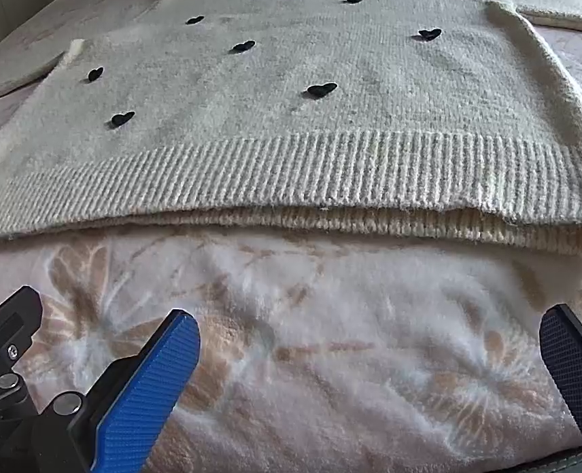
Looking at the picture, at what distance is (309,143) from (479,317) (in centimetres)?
14.2

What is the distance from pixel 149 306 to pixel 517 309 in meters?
0.17

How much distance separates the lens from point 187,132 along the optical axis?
0.917 feet

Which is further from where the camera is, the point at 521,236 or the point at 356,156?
the point at 356,156

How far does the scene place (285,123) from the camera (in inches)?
10.62

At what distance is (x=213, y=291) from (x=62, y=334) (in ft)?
0.29

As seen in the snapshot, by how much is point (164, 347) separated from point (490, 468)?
5.34 inches

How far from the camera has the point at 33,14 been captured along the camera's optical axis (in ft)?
4.58

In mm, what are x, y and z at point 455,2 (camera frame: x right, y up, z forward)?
(169, 252, 376)

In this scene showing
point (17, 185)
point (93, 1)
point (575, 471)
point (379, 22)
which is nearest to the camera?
point (575, 471)

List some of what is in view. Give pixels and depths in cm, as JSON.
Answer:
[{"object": "sweater", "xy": [315, 121], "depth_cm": 26.7}]

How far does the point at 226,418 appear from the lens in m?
0.16

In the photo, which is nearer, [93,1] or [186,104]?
[186,104]

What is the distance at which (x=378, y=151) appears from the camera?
234 mm

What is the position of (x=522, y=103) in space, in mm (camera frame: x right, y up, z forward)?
(150, 87, 236)

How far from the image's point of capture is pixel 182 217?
0.738 ft

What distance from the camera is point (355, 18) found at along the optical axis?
14.71 inches

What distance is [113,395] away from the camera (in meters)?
0.08
